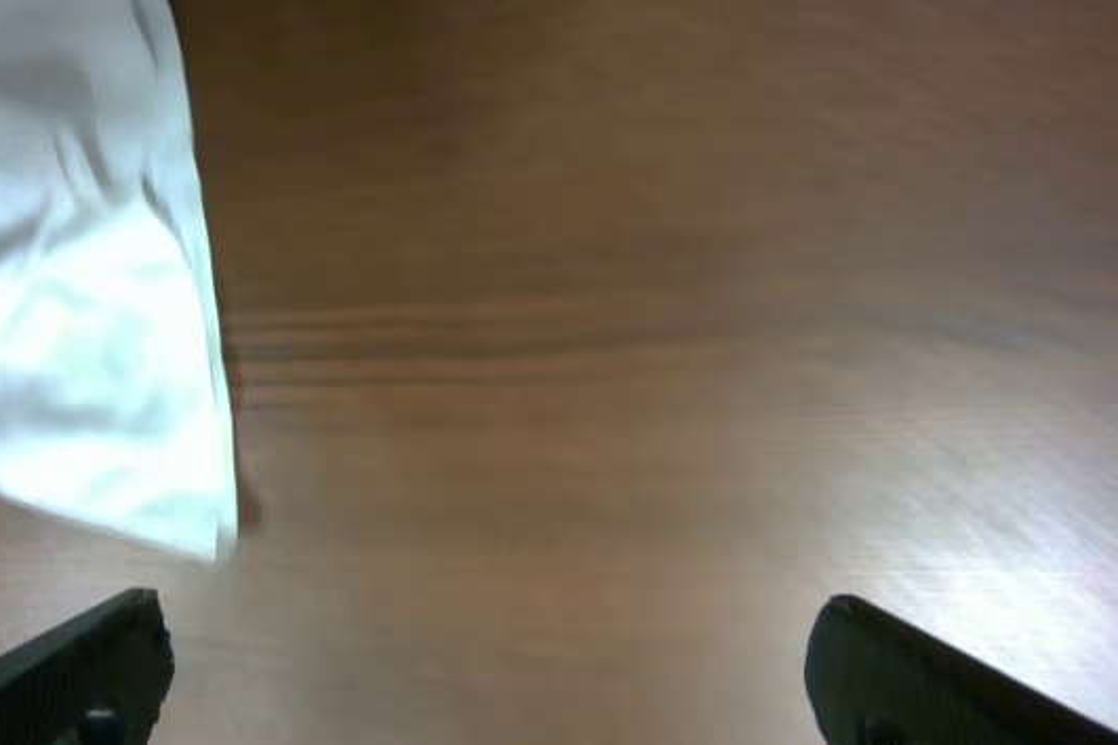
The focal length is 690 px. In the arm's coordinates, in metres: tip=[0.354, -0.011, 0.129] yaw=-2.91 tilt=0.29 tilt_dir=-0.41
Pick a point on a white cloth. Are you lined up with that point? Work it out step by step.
White cloth: pixel (24, 365)
Where the gripper would land: (588, 377)
Error right in the picture ≈ -0.234 m
Error up in the picture ≈ -0.012 m
Picture right, in the arm's axes = (cos(yaw), sin(yaw)) = (cos(-2.91), sin(-2.91)) = (-0.973, -0.230)
Picture up, in the arm's axes = (-sin(yaw), cos(yaw)) = (0.230, -0.973)
Move = error right × picture right + error up × picture up = -0.234 × (-0.973, -0.230) + (-0.012) × (0.230, -0.973) = (0.225, 0.065) m
Goal = tip + move = (0.354, -0.011) + (0.225, 0.065) = (0.579, 0.054) m
Length of the move = √(0.225² + 0.065²) = 0.234 m
Lined up (within 0.02 m)? 0.234 ≥ 0.02, so no
